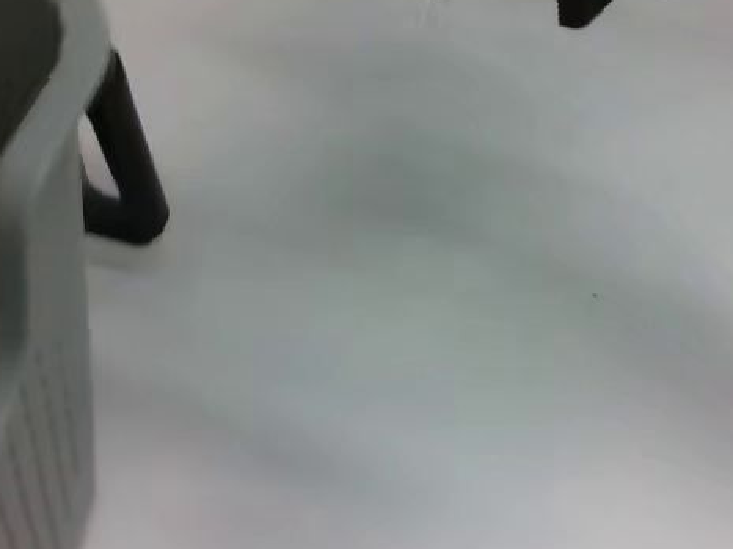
Estimate the distance between the camera and point (366, 338). [millimetres]
Answer:
Approx. 411 millimetres.
What distance separates point (605, 212) from the camera? [millimetres]
Answer:
Approx. 490 millimetres.
how far away is point (55, 392) from the camera in this shot
[millimetres]
Answer:
Approx. 264 millimetres.
Work out how far point (266, 485) is from the camera's viewpoint. [millimetres]
Answer:
Approx. 358 millimetres.
How far do you reckon point (689, 407) is from point (477, 253)? [millimetres]
Answer:
Approx. 116 millimetres.
